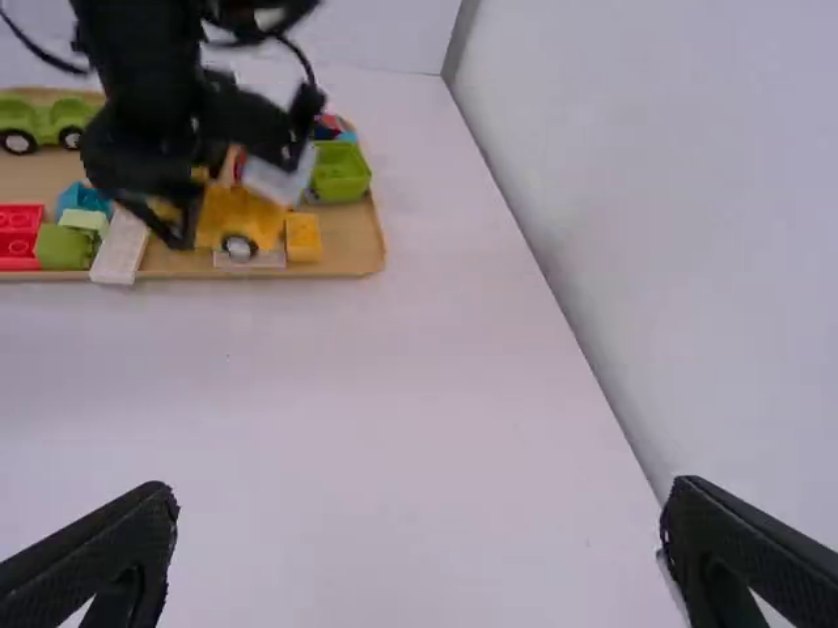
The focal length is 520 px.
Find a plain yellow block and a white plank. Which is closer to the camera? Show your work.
Plain yellow block: at (303, 237), depth ≈ 49.7 cm
White plank: at (121, 247), depth ≈ 44.3 cm
Compare the depths: 44.3 < 49.7
Closer to the camera: white plank
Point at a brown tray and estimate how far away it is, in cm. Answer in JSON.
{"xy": [360, 253], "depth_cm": 53.5}
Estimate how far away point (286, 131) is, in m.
0.33
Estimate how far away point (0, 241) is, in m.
0.42
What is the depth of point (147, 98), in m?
0.28
